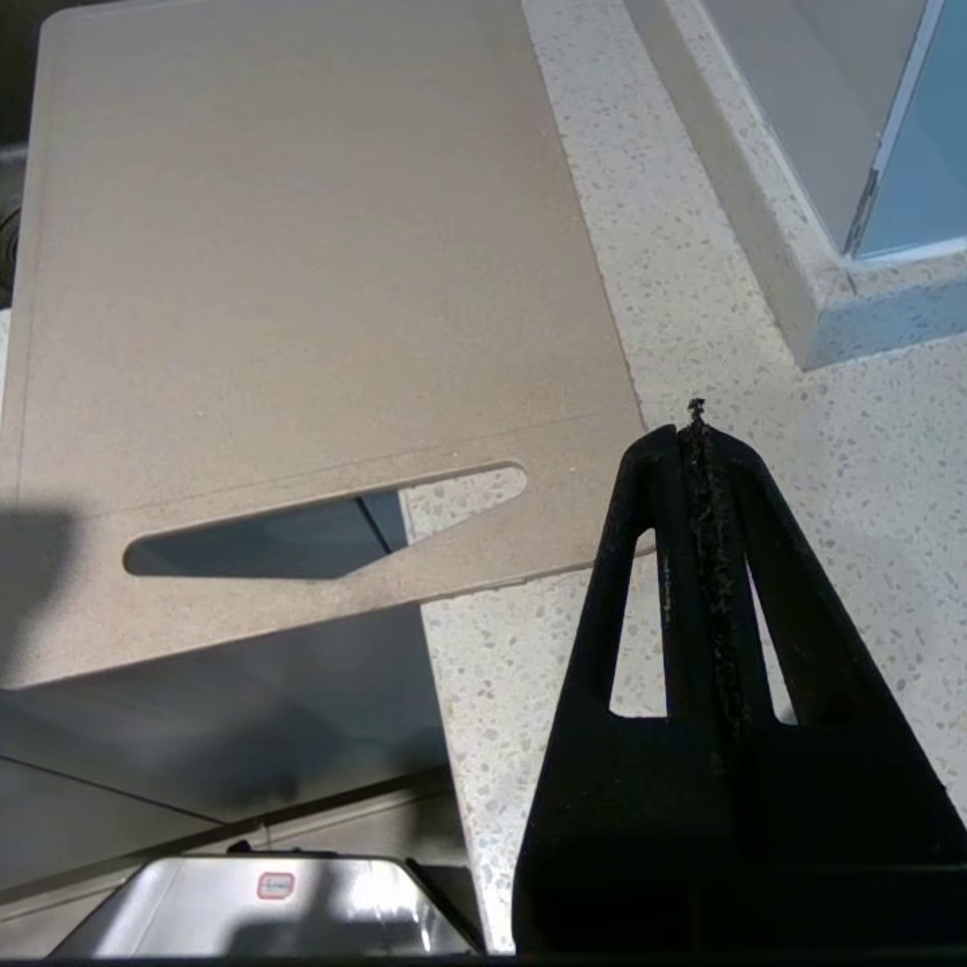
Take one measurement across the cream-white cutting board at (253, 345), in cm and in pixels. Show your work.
Real span ≈ 24.5 cm
Opposite edges: (8, 345), (619, 345)
Span in the image = 619 − 8 = 611 px
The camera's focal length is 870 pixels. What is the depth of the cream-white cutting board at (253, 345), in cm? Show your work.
Depth = focal length × real span ÷ span in the image = 870 × 24.5 ÷ 611 = 34.9 cm
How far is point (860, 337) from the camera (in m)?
0.34
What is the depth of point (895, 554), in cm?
30.6
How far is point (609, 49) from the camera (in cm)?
43.7
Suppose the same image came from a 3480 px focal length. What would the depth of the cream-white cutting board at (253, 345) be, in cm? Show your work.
Depth = focal length × real span ÷ span in the image = 3480 × 24.5 ÷ 611 = 139.5 cm
